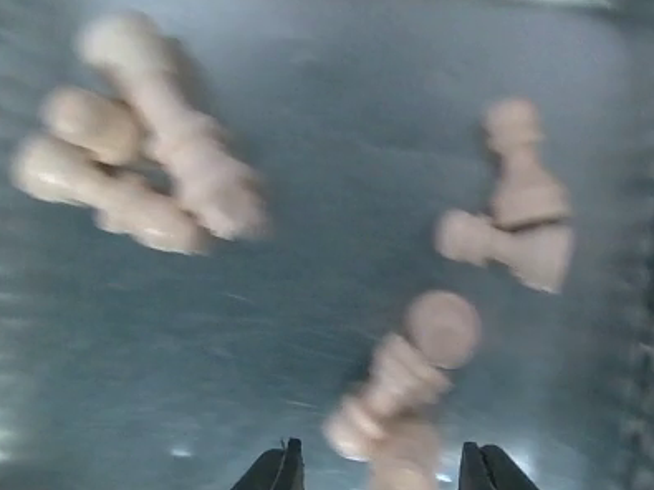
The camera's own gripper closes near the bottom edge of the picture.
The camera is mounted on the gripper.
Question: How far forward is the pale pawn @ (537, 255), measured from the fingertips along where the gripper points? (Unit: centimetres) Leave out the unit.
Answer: 5.0

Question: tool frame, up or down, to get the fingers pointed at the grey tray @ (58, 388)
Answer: down

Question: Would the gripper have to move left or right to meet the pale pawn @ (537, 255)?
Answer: right

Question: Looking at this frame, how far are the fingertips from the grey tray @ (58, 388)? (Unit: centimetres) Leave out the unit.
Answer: 10.0

